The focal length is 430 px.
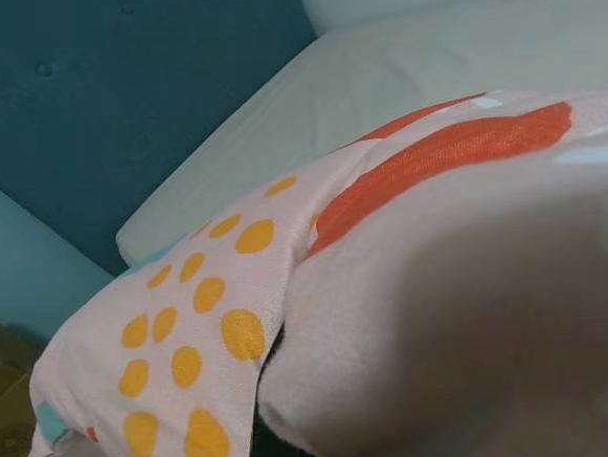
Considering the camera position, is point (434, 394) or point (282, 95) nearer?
point (434, 394)

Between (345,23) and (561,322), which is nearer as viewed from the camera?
(561,322)

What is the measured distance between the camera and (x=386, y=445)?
83 mm

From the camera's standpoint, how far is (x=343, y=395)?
0.073 metres

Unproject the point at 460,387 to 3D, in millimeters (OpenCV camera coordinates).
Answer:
(31, 31, 84)

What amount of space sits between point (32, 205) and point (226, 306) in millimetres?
967

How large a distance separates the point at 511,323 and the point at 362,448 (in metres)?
0.036

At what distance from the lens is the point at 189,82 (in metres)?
1.006

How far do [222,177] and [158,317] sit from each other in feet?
2.516

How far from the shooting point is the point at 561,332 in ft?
0.247

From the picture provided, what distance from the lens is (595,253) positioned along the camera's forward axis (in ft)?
0.218

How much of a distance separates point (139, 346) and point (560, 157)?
4.18 inches

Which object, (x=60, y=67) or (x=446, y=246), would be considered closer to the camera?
(x=446, y=246)

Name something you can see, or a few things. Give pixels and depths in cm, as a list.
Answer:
- pillow (385, 275): 7.2 cm

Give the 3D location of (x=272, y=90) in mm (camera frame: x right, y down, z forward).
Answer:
(-73, -318, 980)

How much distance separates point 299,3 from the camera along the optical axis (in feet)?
3.702

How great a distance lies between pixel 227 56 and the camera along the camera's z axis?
104.5 centimetres

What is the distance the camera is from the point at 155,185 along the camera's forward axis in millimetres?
1016
